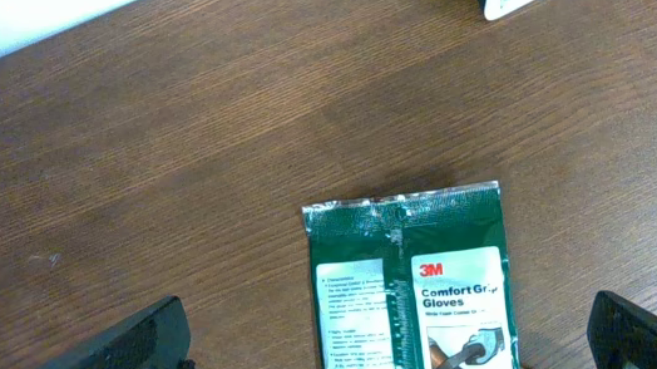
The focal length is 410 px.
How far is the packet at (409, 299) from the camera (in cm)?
28.4
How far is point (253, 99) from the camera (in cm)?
32.2
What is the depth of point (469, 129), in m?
0.32
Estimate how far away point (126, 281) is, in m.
0.30
